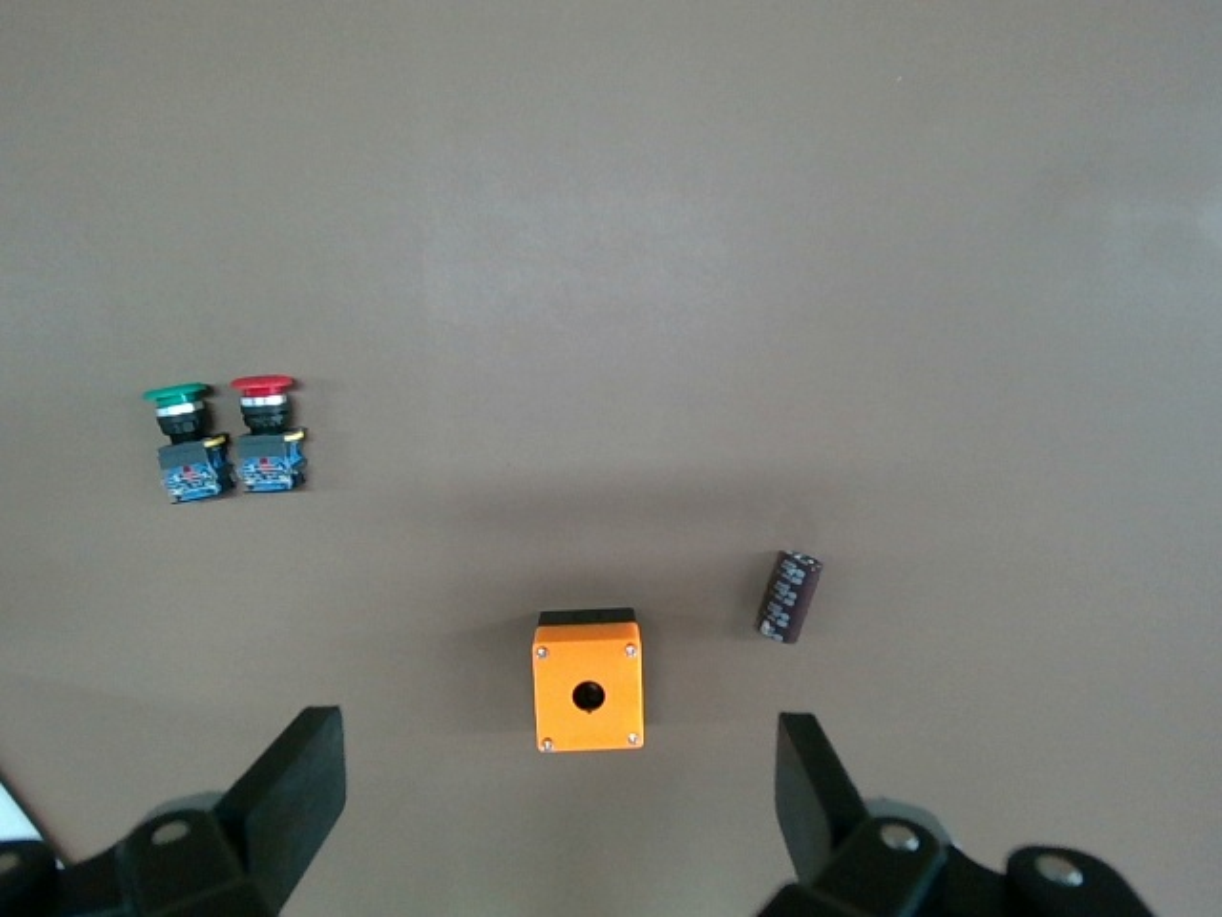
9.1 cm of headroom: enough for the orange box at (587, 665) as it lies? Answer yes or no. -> Yes.
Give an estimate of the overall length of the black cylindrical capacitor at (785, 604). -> Lengthwise, the black cylindrical capacitor at (785, 604) comes in at around 6.5 cm.
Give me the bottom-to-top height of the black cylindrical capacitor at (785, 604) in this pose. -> In this pose, the height of the black cylindrical capacitor at (785, 604) is 2.7 cm.
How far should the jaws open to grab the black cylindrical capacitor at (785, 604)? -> To fit around the black cylindrical capacitor at (785, 604), the fingers should spread 3.4 cm.
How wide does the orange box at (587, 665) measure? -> A gripper closing on the orange box at (587, 665) needs an opening of about 7.1 cm.
